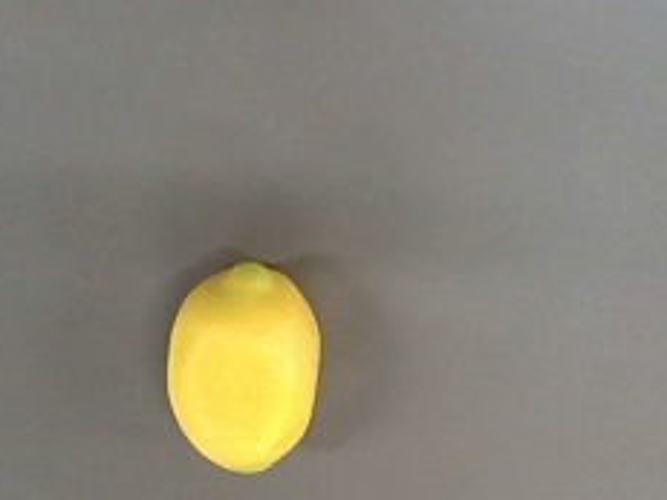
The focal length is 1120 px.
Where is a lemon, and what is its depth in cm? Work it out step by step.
Pixel: (243, 336)
Edge pixels: (243, 264), (243, 472)
Apparent size = 472 - 264 = 208 px
Actual size ≈ 8.6 cm
Depth = focal length × actual size / apparent size = 1120 × 8.6 / 208 = 46.3 cm
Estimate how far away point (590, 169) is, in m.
0.463
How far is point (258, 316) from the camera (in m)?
0.446
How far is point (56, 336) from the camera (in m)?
0.502
